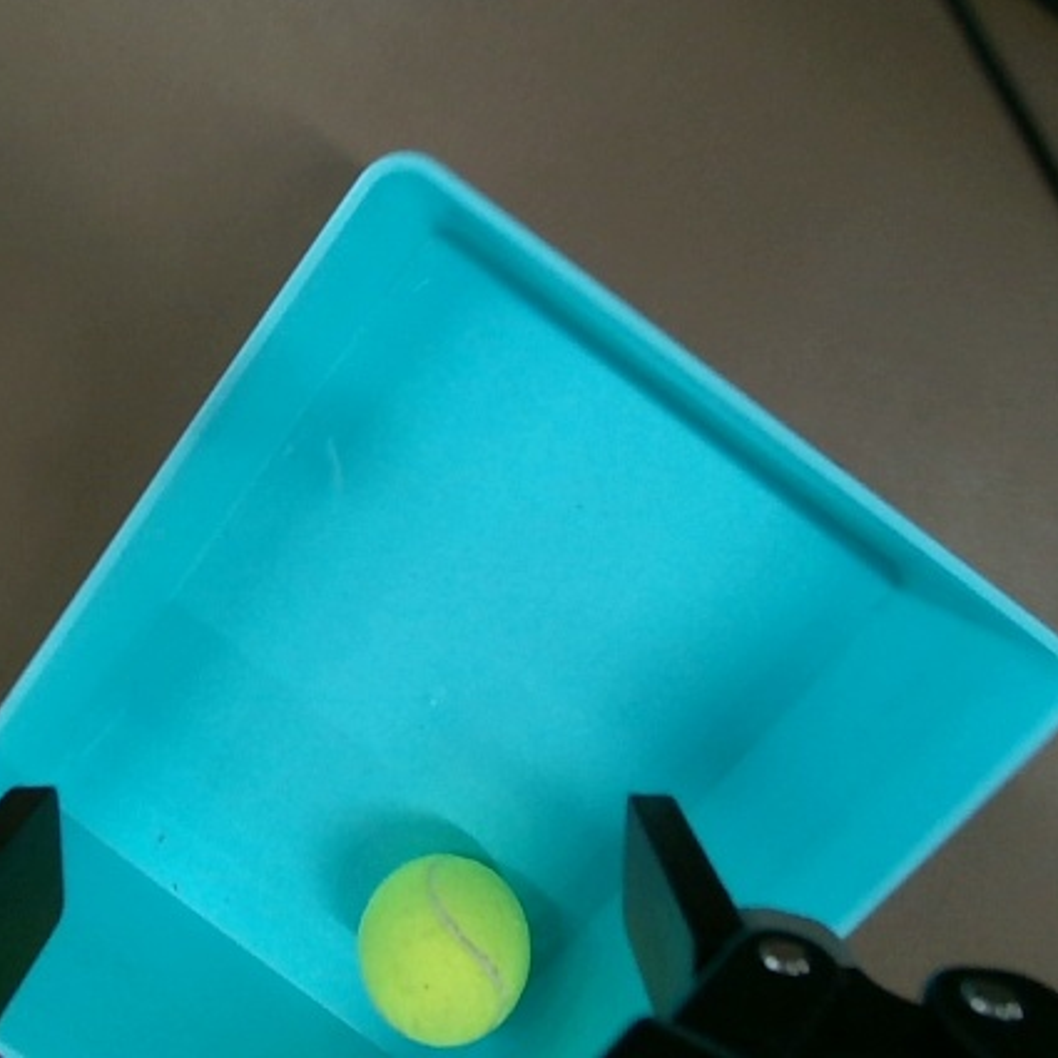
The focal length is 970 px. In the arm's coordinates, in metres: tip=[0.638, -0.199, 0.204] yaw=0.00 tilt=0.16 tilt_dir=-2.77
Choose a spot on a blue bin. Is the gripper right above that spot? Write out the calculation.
Blue bin: pixel (471, 573)
Spot straight below the gripper: (459, 530)
Gap right in the image ~ 0.005 m
Gap up in the image ~ -0.016 m
Image right, in the arm's axes = (cos(yaw), sin(yaw)) = (cos(0.00), sin(0.00)) = (1.000, 0.000)
Image up, in the arm's axes = (-sin(yaw), cos(yaw)) = (0.000, 1.000)
Move = gap right * image right + gap up * image up = 0.005 * (1.000, 0.000) + (-0.016) * (0.000, 1.000) = (0.005, -0.016) m
Goal = tip + move = (0.638, -0.199) + (0.005, -0.016) = (0.643, -0.215) m
Distance to move = sqrt(0.005**2 + (-0.016)**2) = 0.017 m
Lined up (within 0.02 m)? 0.017 < 0.02, so yes
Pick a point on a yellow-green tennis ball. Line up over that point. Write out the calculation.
Yellow-green tennis ball: pixel (444, 932)
Spot straight below the gripper: (459, 530)
Gap right in the image ~ -0.001 m
Gap up in the image ~ -0.135 m
Image right, in the arm's axes = (cos(yaw), sin(yaw)) = (cos(0.00), sin(0.00)) = (1.000, 0.000)
Image up, in the arm's axes = (-sin(yaw), cos(yaw)) = (0.000, 1.000)
Move = gap right * image right + gap up * image up = -0.001 * (1.000, 0.000) + (-0.135) * (0.000, 1.000) = (-0.001, -0.135) m
Goal = tip + move = (0.638, -0.199) + (-0.001, -0.135) = (0.637, -0.334) m
Distance to move = sqrt((-0.001)**2 + (-0.135)**2) = 0.135 m
Lined up before the move (within 0.02 m)? 0.135 >= 0.02, so no
